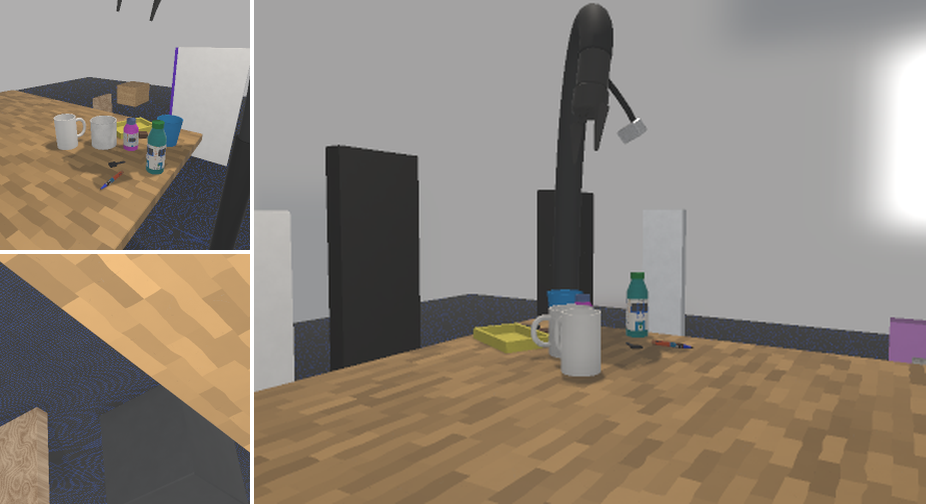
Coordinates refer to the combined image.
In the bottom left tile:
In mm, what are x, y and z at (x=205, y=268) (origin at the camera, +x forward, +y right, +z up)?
(591, 75, 102)

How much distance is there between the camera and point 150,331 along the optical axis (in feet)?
2.150

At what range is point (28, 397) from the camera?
1.994m

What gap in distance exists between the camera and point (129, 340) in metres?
0.664

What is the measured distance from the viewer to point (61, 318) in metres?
1.730

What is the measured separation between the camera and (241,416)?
79.9 cm

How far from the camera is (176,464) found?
5.971 feet

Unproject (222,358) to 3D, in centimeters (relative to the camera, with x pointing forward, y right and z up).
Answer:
(70.2, 10.7, 2.2)

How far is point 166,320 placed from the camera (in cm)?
64.4

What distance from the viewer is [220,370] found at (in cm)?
71.9

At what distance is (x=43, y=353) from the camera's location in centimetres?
183.8
